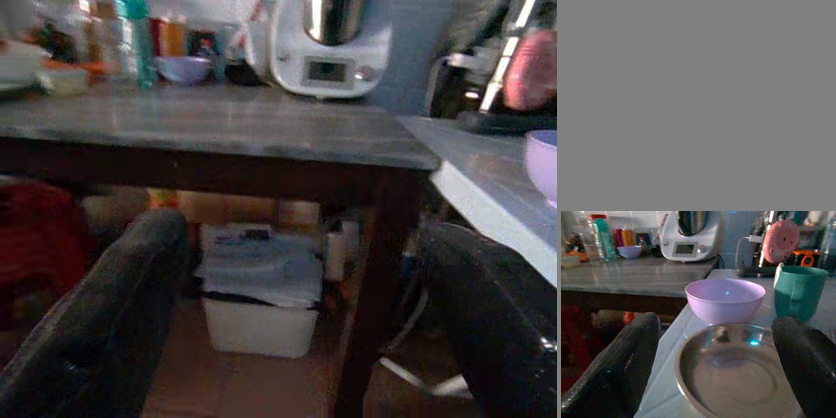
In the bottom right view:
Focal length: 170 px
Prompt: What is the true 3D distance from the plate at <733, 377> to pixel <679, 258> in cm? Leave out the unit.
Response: 73

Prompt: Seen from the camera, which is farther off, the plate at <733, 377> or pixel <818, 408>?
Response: plate at <733, 377>

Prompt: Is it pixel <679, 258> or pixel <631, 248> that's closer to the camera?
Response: pixel <679, 258>

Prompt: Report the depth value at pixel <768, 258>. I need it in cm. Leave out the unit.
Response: 67

